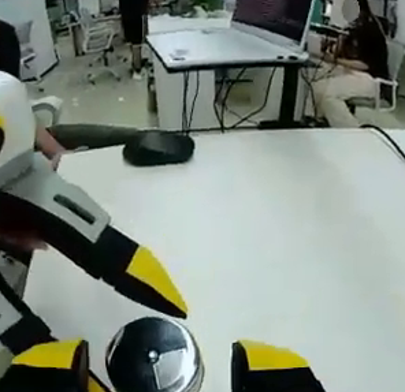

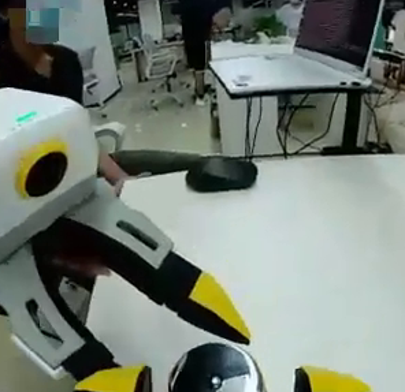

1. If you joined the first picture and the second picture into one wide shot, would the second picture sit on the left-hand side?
yes
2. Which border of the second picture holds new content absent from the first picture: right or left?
left
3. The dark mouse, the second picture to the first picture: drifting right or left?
left
